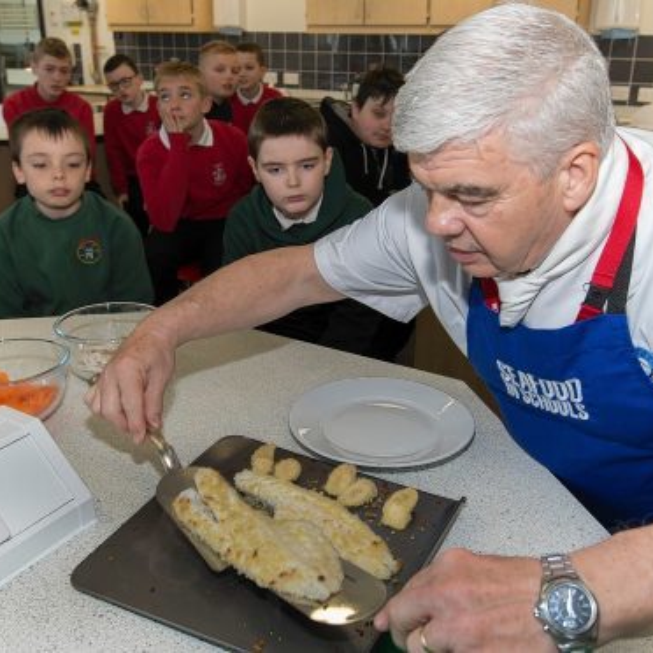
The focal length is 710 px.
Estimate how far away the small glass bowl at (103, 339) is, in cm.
132.3
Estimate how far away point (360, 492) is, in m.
0.913
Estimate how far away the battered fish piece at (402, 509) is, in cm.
87.6
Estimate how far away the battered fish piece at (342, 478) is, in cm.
93.8
